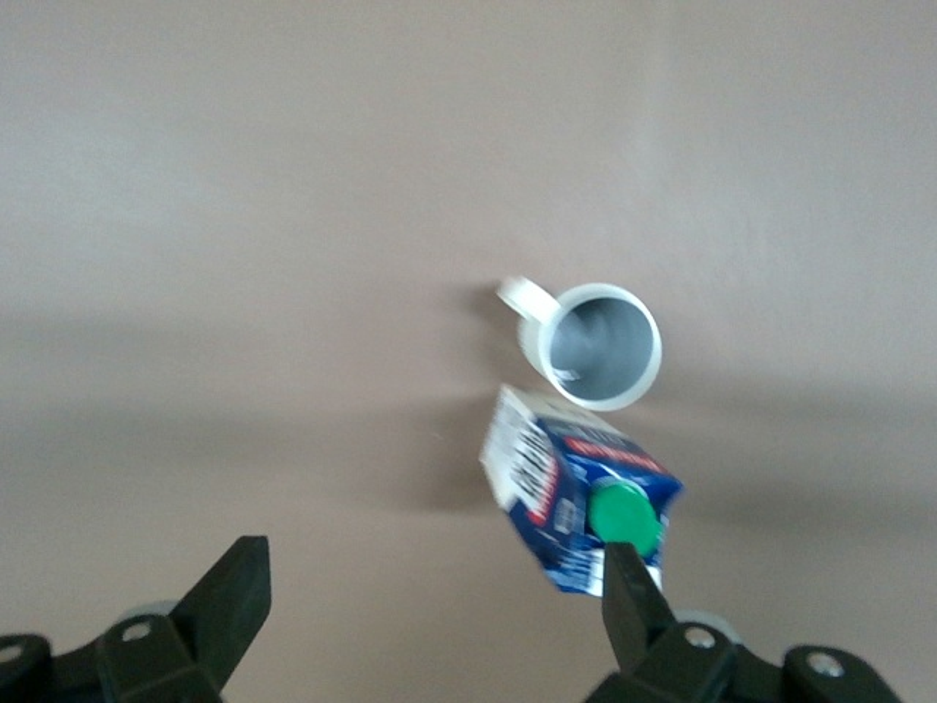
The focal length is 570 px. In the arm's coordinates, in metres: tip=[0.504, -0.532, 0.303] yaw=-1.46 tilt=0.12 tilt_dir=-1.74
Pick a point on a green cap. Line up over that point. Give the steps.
Green cap: pixel (622, 516)
Where the gripper would land: (418, 389)
Error right in the image ≈ 0.088 m
Error up in the image ≈ -0.023 m
Image right, in the arm's axes = (cos(yaw), sin(yaw)) = (cos(-1.46), sin(-1.46)) = (0.111, -0.994)
Image up, in the arm's axes = (-sin(yaw), cos(yaw)) = (0.994, 0.111)
Move = error right × image right + error up × image up = 0.088 × (0.111, -0.994) + (-0.023) × (0.994, 0.111) = (-0.013, -0.090) m
New position = tip + move = (0.504, -0.532) + (-0.013, -0.090) = (0.491, -0.622) m
Length of the move = √((-0.013)² + (-0.090)²) = 0.091 m
Already lined up (within 0.02 m)? 0.091 ≥ 0.02, so no
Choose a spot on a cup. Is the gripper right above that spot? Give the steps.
Cup: pixel (590, 337)
Where the gripper would land: (418, 389)
Error right in the image ≈ 0.144 m
Error up in the image ≈ 0.039 m
Image right, in the arm's axes = (cos(yaw), sin(yaw)) = (cos(-1.46), sin(-1.46)) = (0.111, -0.994)
Image up, in the arm's axes = (-sin(yaw), cos(yaw)) = (0.994, 0.111)
Move = error right × image right + error up × image up = 0.144 × (0.111, -0.994) + 0.039 × (0.994, 0.111) = (0.055, -0.139) m
New position = tip + move = (0.504, -0.532) + (0.055, -0.139) = (0.559, -0.671) m
Length of the move = √(0.055² + (-0.139)²) = 0.149 m
Lined up (within 0.02 m)? 0.149 ≥ 0.02, so no
